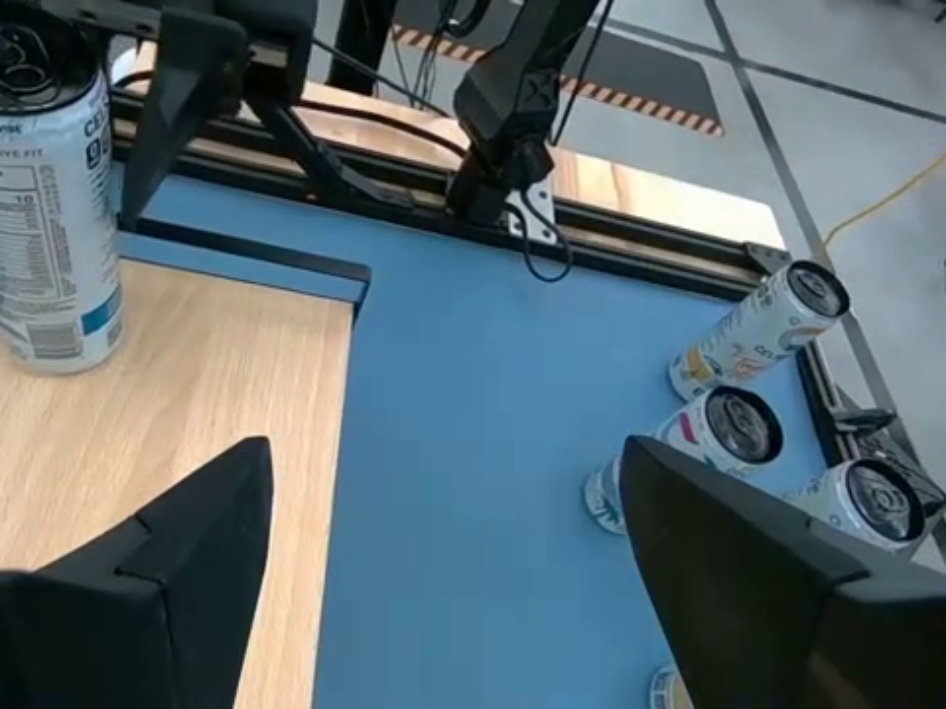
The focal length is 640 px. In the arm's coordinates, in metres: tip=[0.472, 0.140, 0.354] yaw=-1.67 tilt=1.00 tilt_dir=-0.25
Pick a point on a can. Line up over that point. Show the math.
Can: pixel (0, 71)
Spot straight below the gripper: (315, 665)
Gap right in the image ≈ -0.123 m
Gap up in the image ≈ 0.127 m
Image right, in the arm's axes = (cos(yaw), sin(yaw)) = (cos(-1.67), sin(-1.67)) = (-0.099, -0.995)
Image up, in the arm's axes = (-sin(yaw), cos(yaw)) = (0.995, -0.099)
Move = gap right · image right + gap up · image up = -0.123 · (-0.099, -0.995) + 0.127 · (0.995, -0.099) = (0.139, 0.110) m
Goal = tip + move = (0.472, 0.140) + (0.139, 0.110) = (0.611, 0.250) m
Length of the move = √(0.139² + 0.110²) = 0.177 m
Lined up before the move (within 0.02 m)? 0.177 ≥ 0.02, so no
